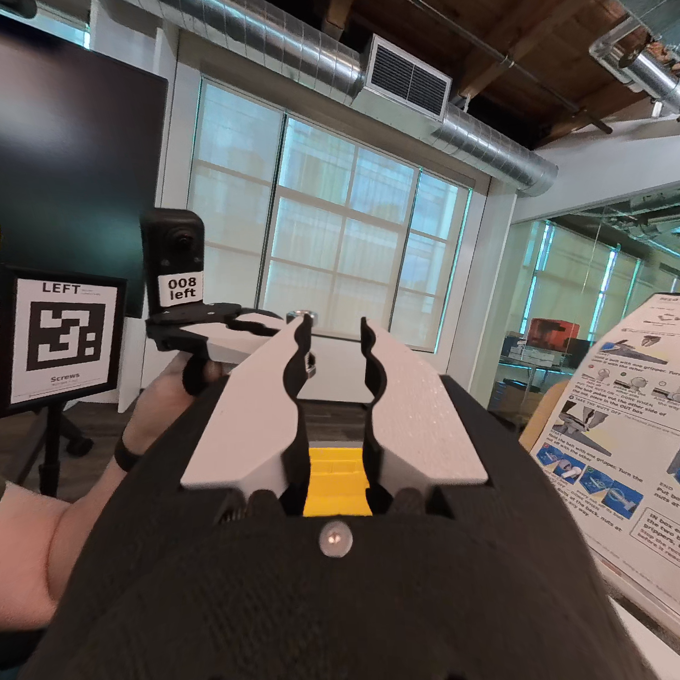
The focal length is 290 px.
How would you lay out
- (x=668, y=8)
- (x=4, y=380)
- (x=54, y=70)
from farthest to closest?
(x=668, y=8) > (x=54, y=70) > (x=4, y=380)

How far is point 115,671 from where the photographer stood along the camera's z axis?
0.037m

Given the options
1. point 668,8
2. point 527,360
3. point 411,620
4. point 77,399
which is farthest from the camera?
point 527,360

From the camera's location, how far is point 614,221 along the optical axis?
337.9 centimetres

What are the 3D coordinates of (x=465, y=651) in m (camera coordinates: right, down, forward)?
(0.017, 0.042, 0.039)

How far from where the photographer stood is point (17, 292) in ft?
1.836

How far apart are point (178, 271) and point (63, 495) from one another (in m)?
1.784

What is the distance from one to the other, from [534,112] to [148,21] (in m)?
3.461

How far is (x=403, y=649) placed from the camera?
3.9 cm

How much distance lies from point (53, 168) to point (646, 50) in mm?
2941

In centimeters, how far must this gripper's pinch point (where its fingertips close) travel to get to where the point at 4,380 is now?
79.8

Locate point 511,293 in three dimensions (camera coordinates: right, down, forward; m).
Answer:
(2.029, -0.546, 3.373)

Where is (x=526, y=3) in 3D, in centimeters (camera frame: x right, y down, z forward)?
(127.0, -229.0, 194.3)

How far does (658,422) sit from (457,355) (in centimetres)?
337.2

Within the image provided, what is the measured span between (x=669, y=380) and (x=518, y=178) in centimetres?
319.2

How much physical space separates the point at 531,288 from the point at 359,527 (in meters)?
4.880

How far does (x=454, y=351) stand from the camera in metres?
3.617

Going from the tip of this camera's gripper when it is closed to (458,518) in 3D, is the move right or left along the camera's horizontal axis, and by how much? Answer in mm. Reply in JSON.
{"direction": "right", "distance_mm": 25}

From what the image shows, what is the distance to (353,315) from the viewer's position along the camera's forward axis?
3.251m

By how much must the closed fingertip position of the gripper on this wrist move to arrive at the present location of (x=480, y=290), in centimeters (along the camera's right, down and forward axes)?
(166.0, -57.5, 322.6)

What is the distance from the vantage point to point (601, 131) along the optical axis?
252.3 cm

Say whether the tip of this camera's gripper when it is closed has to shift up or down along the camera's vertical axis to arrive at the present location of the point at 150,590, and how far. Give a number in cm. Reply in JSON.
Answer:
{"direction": "down", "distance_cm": 5.3}

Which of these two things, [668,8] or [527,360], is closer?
[668,8]

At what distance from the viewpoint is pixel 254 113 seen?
2588 millimetres

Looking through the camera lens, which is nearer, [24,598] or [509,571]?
[509,571]

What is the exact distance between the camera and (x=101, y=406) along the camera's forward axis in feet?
7.361

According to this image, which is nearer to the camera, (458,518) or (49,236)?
(458,518)
